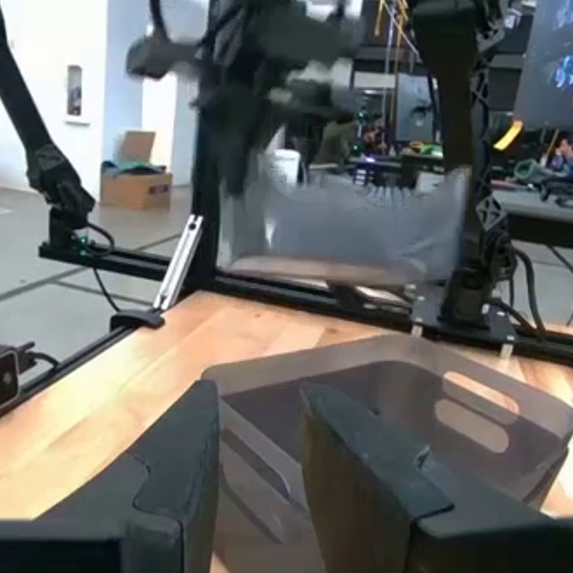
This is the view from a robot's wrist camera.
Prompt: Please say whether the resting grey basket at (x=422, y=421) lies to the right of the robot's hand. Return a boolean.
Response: True

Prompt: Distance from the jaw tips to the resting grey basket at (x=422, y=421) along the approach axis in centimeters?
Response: 26.5 cm.

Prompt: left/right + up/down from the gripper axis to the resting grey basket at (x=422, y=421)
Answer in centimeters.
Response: Right: 14.5 cm, down: 17.3 cm.

